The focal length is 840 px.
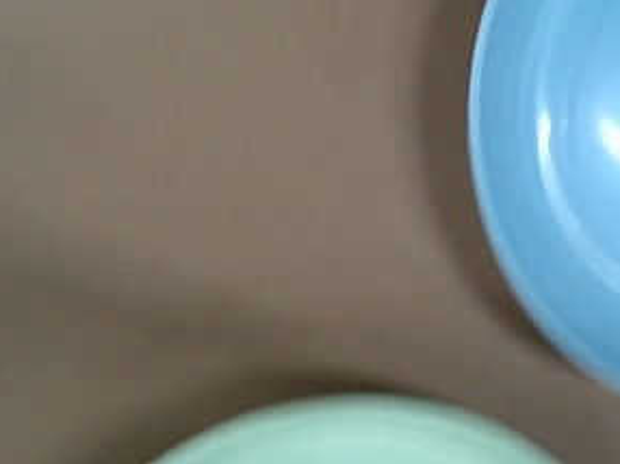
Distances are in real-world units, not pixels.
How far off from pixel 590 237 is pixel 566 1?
7.3cm

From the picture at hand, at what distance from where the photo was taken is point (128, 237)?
25.1 centimetres

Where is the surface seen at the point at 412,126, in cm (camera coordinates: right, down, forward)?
(3.1, -3.2, 25.1)

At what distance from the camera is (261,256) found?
25.4 centimetres

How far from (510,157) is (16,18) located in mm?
145

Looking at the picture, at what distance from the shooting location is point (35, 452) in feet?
0.85

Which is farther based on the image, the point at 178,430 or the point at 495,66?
the point at 178,430

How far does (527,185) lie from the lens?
0.816 feet

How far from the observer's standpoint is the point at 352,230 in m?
0.25

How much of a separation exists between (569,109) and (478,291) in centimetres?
6.3

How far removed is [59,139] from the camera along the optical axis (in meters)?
0.25

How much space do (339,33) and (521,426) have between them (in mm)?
136

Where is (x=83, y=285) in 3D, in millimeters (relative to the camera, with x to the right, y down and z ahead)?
(-64, 15, 252)

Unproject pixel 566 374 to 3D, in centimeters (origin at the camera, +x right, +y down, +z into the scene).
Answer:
(8.3, 4.6, 26.4)

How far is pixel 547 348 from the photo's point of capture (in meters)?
0.26

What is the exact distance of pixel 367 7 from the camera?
0.807 feet

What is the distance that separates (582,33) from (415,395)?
0.12 metres

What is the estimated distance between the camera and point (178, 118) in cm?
24.7

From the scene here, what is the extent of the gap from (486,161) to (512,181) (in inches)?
0.45
